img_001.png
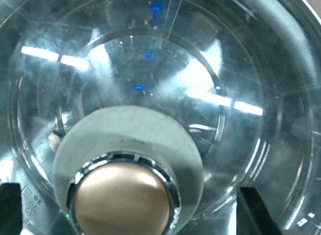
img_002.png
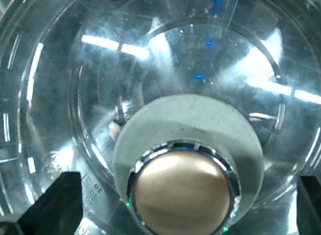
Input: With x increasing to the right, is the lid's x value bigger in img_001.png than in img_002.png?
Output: No.
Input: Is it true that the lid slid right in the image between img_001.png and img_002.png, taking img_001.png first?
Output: Yes.
